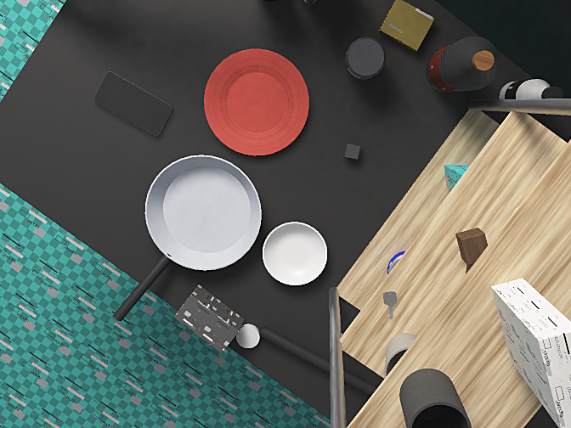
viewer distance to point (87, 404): 8 ft
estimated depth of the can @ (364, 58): 4 ft
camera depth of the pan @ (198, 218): 5 ft
